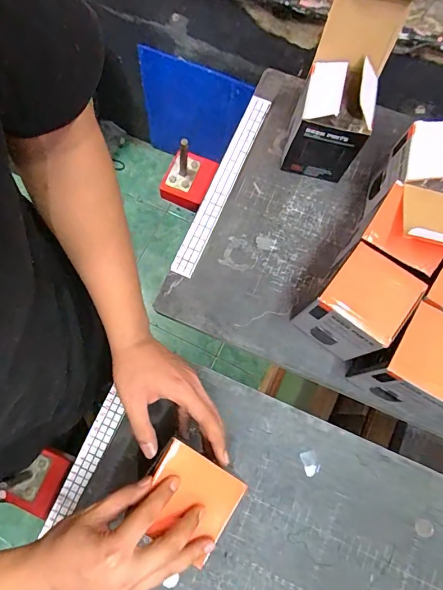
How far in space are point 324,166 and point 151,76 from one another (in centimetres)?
90.4

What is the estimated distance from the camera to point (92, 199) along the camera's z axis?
0.384 m

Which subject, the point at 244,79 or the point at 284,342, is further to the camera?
the point at 244,79

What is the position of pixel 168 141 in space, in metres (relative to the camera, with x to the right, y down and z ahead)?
(-0.212, -0.572, 1.553)

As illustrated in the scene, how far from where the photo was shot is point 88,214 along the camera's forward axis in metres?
0.390

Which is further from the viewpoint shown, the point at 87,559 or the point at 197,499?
the point at 197,499

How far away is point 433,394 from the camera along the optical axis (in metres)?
0.462

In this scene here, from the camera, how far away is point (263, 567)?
0.504m

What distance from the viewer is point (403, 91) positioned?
99.2 centimetres

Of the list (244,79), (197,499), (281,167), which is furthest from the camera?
(244,79)

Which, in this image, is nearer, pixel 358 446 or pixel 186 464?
pixel 186 464

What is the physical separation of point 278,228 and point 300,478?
1.135 ft

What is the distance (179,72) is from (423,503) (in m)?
1.186

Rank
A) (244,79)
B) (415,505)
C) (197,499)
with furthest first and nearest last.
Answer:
(244,79)
(415,505)
(197,499)

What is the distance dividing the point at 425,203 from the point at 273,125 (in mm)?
272

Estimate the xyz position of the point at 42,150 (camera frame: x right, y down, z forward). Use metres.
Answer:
(-0.157, -0.125, 0.347)

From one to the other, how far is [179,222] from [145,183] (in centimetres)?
21.5

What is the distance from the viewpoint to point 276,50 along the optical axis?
102.9 cm

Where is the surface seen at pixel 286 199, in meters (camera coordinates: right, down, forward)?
(0.092, -0.143, 0.643)

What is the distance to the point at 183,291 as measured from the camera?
0.593 metres

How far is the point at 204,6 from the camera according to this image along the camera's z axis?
3.270ft

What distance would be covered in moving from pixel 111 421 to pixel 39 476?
12.1cm

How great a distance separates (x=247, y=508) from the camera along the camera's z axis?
0.520 metres
